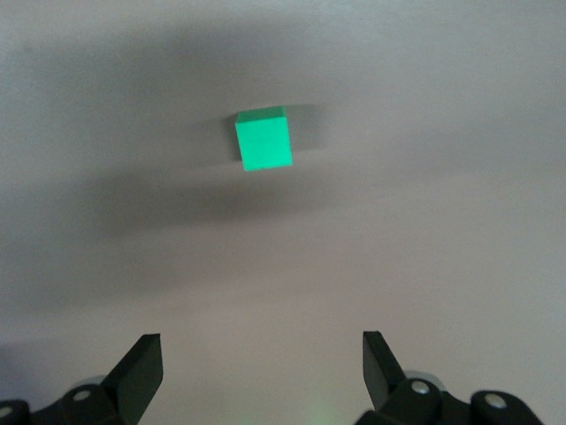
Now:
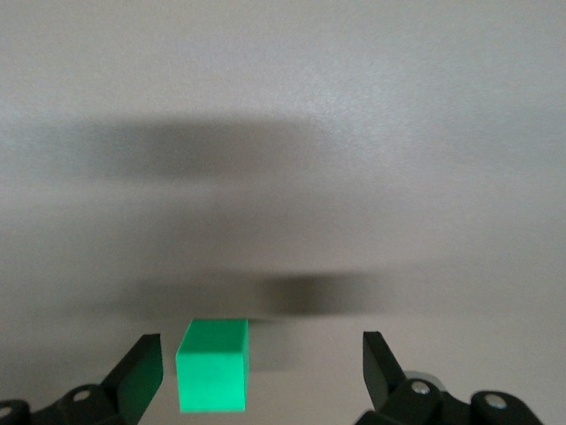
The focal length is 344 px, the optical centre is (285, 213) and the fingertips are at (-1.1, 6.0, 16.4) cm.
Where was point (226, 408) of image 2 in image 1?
[278, 164]
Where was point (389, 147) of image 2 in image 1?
out of view
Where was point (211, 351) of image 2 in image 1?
[263, 117]
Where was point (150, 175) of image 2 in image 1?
out of view
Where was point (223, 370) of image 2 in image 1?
[272, 133]
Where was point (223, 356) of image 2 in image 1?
[270, 120]
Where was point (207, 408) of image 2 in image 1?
[264, 165]
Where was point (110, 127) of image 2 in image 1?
out of view
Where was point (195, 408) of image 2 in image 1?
[255, 166]
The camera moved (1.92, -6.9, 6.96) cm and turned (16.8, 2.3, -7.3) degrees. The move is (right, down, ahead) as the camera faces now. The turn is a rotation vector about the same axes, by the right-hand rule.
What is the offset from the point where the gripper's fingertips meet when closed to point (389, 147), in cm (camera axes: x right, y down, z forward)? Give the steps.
Same point in image 1: out of view, so can't triangulate
Depth ≈ 18.1 cm
Right of the camera = (x − centre x) × depth / focal length = (389 − 285) × 18.1 / 344 = 5.5 cm
Down from the camera = (y − centre y) × depth / focal length = (147 − 213) × 18.1 / 344 = -3.5 cm
Offset = (right, down, depth) − fingertips = (5.5, -3.5, 18.1) − (-1.1, 6.0, 16.4) = (6.6, -9.5, 1.7) cm
Would closing now pinch that exact spot? no
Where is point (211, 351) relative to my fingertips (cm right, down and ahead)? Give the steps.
Same point in image 1: (263, 117)
Lens distortion: small
Corrected for the turn = (263, 117) rotated by (-16.8, -2.3, 7.3) degrees = (256, 217)
Disparity in y = 217 − 351 = -134 px
Pixels from centre = 217 − 213 = 4 px
Depth = (focal length × move down − pixels from centre × move ahead) / disparity = (344 × (-6.9) − 4 × 6.96) / (-134) = (-2373.6 − 27.84) / (-134) = -2401.44 / (-134) = 17.9 cm
Right of the camera = (x − centre x) × depth / focal length = (211 − 285) × 17.9 / 344 = -3.9 cm
Down from the camera = (y − centre y) × depth / focal length = (351 − 213) × 17.9 / 344 = 7.2 cm
Offset = (right, down, depth) − fingertips = (-3.9, 7.2, 17.9) − (-1.1, 6.0, 16.4) = (-2.8, 1.2, 1.5) cm
Would closing now pinch that exact spot? maybe
